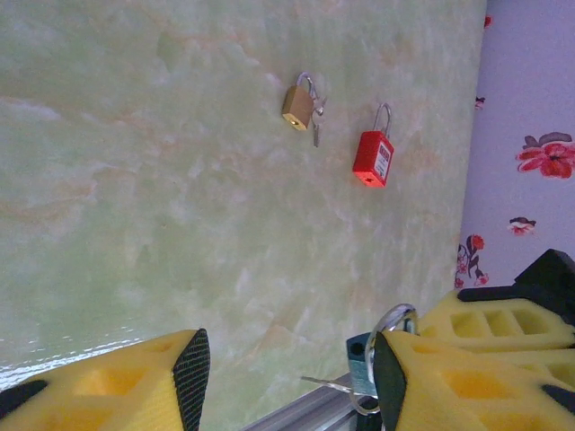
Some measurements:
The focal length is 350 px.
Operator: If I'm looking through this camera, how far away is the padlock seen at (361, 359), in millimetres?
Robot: 116
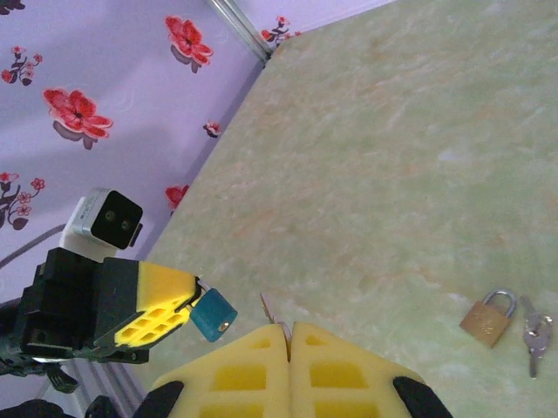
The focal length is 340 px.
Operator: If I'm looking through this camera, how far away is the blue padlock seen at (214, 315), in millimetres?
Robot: 213
